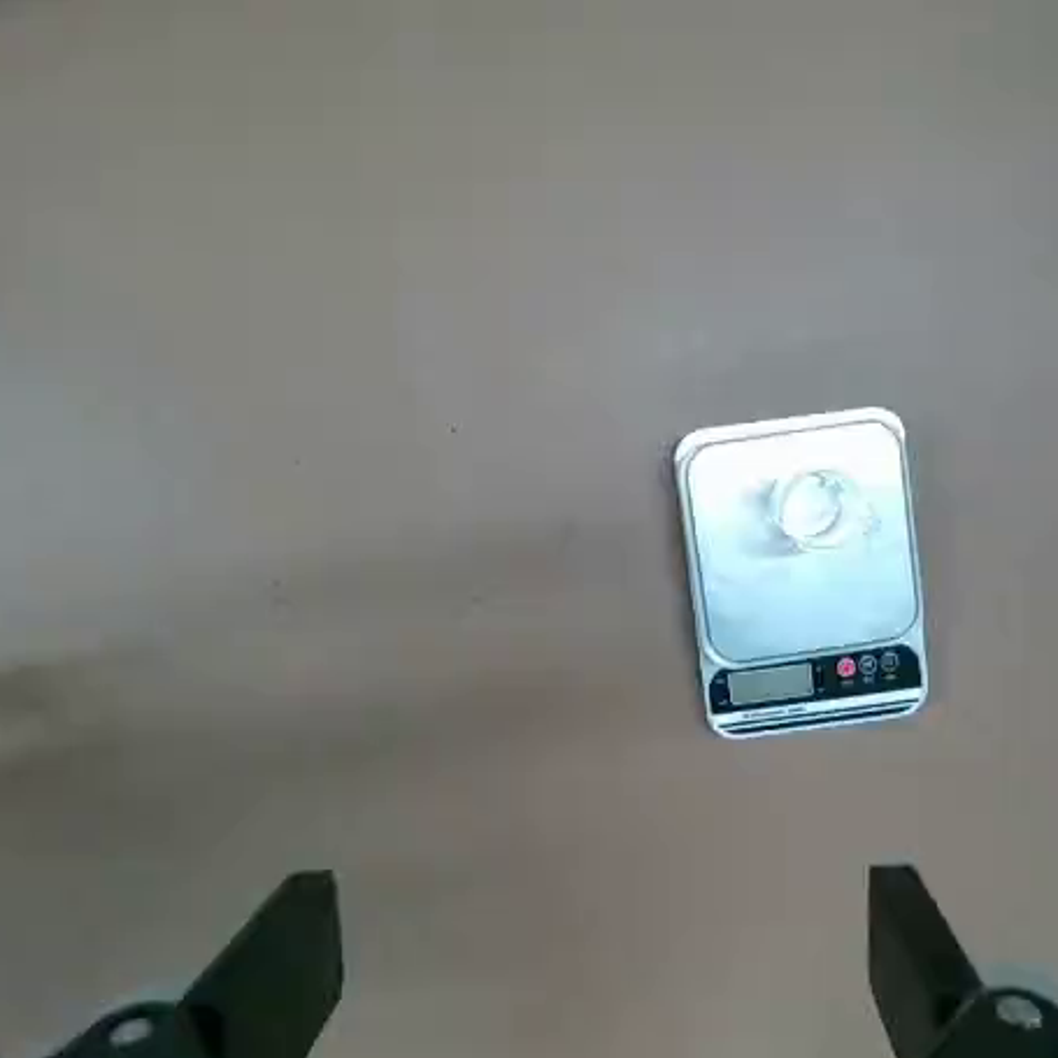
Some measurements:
What's the z-distance of the scale from the camera?
Options: 22.0 in | 13.6 in
22.0 in
Could you tell me the width of the scale?
Options: 5.7 in | 12.8 in | 8.5 in | 3.8 in
5.7 in
The scale, length end to end?
Options: 8.0 in | 2.7 in | 4.6 in | 13.8 in
8.0 in
